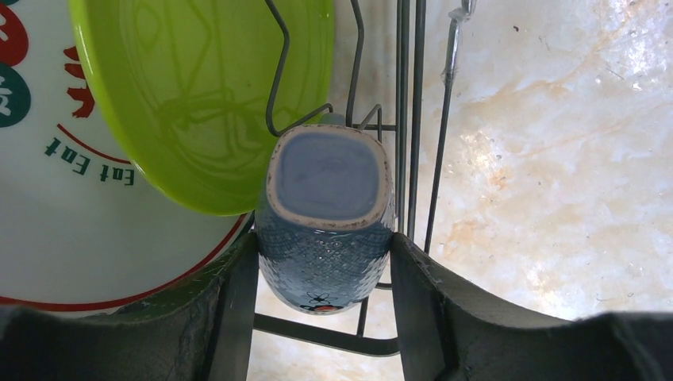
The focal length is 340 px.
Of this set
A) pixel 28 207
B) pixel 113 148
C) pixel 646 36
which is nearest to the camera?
pixel 28 207

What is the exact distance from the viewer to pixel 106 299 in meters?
0.12

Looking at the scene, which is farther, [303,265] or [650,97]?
[650,97]

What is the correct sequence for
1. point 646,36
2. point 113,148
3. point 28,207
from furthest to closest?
point 646,36, point 113,148, point 28,207

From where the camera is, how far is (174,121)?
12.0 centimetres

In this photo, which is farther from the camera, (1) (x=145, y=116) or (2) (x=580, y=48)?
(2) (x=580, y=48)

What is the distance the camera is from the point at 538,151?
20.6 centimetres

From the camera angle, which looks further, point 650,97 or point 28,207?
point 650,97

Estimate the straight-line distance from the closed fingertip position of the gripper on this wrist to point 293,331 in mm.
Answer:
59

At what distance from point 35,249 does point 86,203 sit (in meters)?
0.02

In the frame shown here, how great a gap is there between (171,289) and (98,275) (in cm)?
5.2

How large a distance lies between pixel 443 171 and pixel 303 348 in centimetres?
25.6

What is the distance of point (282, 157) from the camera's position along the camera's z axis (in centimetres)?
11.5

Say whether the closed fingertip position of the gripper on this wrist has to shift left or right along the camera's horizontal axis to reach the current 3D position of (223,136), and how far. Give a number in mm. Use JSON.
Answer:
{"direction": "left", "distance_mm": 43}

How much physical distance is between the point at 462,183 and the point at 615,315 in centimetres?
20.4

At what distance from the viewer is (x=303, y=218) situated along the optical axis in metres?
0.11

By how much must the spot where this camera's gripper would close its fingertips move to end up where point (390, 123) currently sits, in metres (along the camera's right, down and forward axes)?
(0.039, -0.066, 0.076)

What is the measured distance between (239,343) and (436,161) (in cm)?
17.1

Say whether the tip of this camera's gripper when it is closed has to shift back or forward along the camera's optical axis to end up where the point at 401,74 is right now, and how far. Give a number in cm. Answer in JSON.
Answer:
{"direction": "forward", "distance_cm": 5.9}

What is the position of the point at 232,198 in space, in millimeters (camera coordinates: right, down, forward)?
(-44, 2, 144)

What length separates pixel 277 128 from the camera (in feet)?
0.59

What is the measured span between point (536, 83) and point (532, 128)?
0.03m

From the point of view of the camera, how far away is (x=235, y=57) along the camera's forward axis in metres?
0.15

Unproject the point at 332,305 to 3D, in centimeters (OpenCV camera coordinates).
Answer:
(-0.2, 4.5, 13.7)

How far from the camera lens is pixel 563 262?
23.4 centimetres

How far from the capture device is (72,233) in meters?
0.11

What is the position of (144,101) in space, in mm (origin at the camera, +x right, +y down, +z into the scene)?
(-61, -29, 108)
